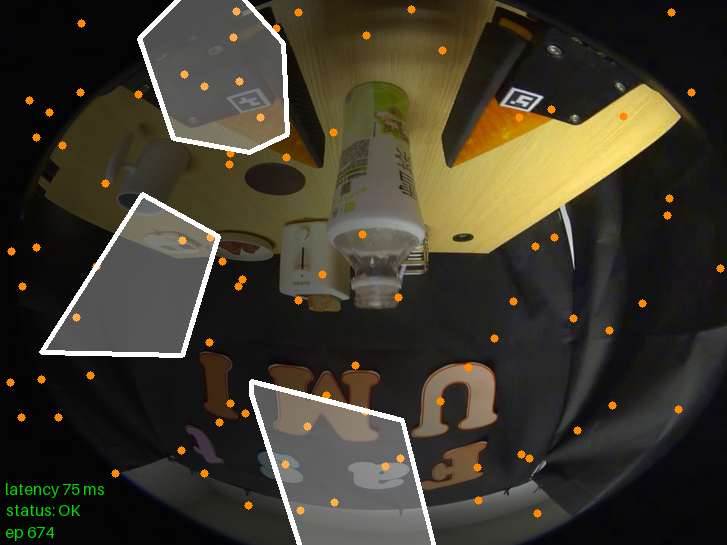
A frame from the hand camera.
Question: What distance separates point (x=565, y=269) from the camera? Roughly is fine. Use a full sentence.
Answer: By my estimate, point (x=565, y=269) is 651 mm from the camera.

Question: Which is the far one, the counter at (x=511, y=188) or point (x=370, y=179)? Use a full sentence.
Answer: Seen from the camera, of the counter at (x=511, y=188) and point (x=370, y=179) the further one is the counter at (x=511, y=188).

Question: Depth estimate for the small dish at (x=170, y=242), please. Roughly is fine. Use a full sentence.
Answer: From the viewpoint of this photo, the small dish at (x=170, y=242) is 540 mm away.

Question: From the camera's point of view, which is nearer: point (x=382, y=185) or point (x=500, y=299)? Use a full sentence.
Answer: When point (x=382, y=185) and point (x=500, y=299) are compared by distance to the camera, the closer is point (x=382, y=185).

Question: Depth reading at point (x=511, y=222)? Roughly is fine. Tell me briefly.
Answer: The distance between the lens and point (x=511, y=222) is 444 mm.

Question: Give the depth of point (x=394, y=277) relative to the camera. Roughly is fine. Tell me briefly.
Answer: In camera coordinates, point (x=394, y=277) has a depth of 138 mm.

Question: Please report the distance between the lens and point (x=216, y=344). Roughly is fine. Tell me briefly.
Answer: Point (x=216, y=344) lies at roughly 757 mm from the camera.

